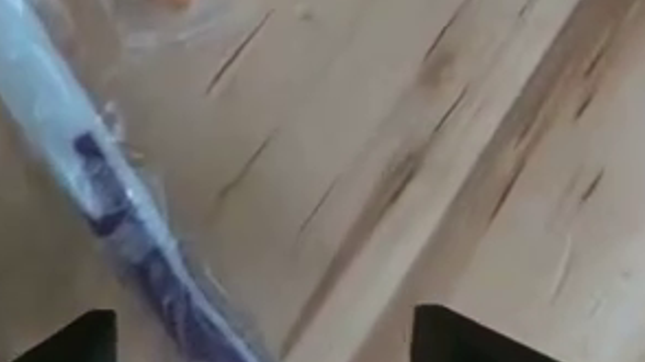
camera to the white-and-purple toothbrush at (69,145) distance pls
Its depth is about 10.9cm.

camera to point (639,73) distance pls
Its depth is about 14.3cm.

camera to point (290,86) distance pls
Its depth is about 12.1cm.

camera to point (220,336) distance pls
Its depth is about 11.5cm.

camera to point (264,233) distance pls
Its depth is about 11.9cm.

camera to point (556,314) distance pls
Its depth is about 13.5cm.

